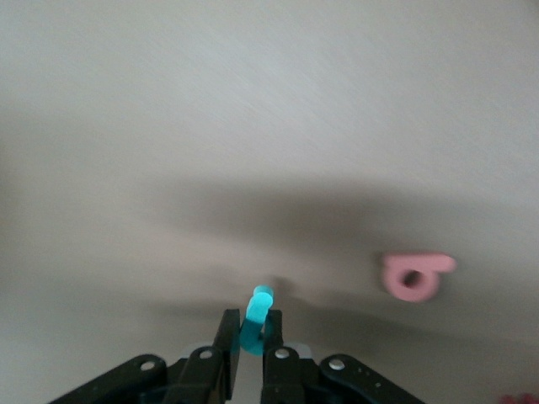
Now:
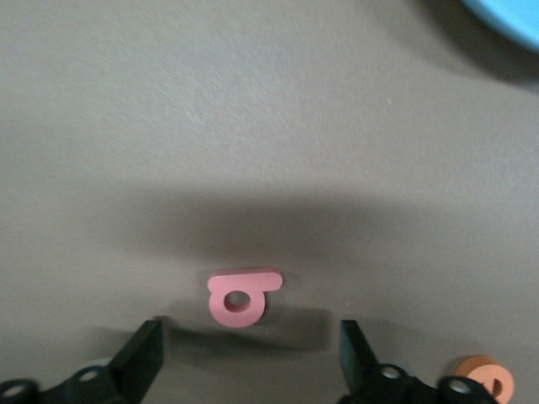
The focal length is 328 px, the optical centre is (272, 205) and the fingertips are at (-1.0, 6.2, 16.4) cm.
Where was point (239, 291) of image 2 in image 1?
[414, 270]
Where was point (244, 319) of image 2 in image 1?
[419, 294]
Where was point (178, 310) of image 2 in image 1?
[352, 284]
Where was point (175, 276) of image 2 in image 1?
[349, 254]
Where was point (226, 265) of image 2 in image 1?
[400, 247]
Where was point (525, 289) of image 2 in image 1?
out of view
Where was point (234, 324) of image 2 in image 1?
[409, 298]
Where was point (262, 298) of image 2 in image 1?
[435, 277]
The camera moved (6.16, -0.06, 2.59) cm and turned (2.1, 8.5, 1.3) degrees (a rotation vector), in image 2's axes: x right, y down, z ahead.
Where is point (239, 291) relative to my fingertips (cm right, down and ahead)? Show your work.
Same point in image 1: (414, 270)
Lens distortion: small
Without the rotation = (414, 270) rotated by (-2.1, -8.5, -1.3) degrees = (362, 276)
Disparity in x = 362 − 239 = 123 px
Pixels from centre = 362 − 272 = 90 px
Depth = (focal length × move right − pixels from centre × move ahead) / disparity = (328 × 6.16 − 90 × 2.59) / 123 = (2020.48 − 233.1) / 123 = 1787.38 / 123 = 14.5 cm
Right of the camera = (x − centre x) × depth / focal length = (239 − 272) × 14.5 / 328 = -1.5 cm
Down from the camera = (y − centre y) × depth / focal length = (291 − 205) × 14.5 / 328 = 3.8 cm
From the fingertips = (right, down, depth) − fingertips = (-1.5, 3.8, 14.5) − (-1.0, 6.2, 16.4) = (-0.5, -2.4, -1.9) cm
Between the fingers? no
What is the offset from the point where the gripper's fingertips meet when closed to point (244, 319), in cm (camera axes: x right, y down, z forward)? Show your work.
Same point in image 1: (419, 294)
Lens distortion: small
Without the rotation = (419, 294) rotated by (-2.1, -8.5, -1.3) degrees = (367, 299)
Disparity in x = 367 − 244 = 123 px
Pixels from centre = 367 − 272 = 95 px
Depth = (focal length × move right − pixels from centre × move ahead) / disparity = (328 × 6.16 − 95 × 2.59) / 123 = (2020.48 − 246.05) / 123 = 1774.43 / 123 = 14.4 cm
Right of the camera = (x − centre x) × depth / focal length = (244 − 272) × 14.4 / 328 = -1.2 cm
Down from the camera = (y − centre y) × depth / focal length = (319 − 205) × 14.4 / 328 = 5.0 cm
From the fingertips = (right, down, depth) − fingertips = (-1.2, 5.0, 14.4) − (-1.0, 6.2, 16.4) = (-0.2, -1.2, -2.0) cm
Between the fingers? maybe
